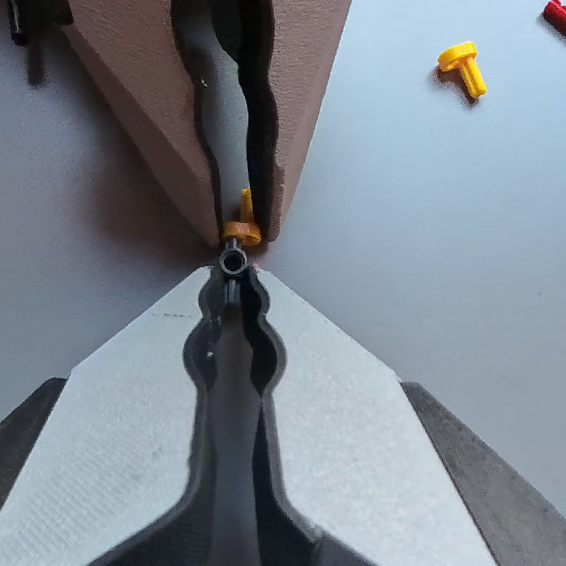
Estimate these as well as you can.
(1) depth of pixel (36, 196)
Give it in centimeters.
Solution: 15.5 centimeters
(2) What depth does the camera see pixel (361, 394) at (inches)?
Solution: 3.7 inches
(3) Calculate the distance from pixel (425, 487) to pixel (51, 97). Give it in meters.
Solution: 0.152 meters
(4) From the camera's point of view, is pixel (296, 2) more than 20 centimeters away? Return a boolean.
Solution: false
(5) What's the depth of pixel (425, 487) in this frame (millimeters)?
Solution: 76 millimeters
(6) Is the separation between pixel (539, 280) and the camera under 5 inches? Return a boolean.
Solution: false
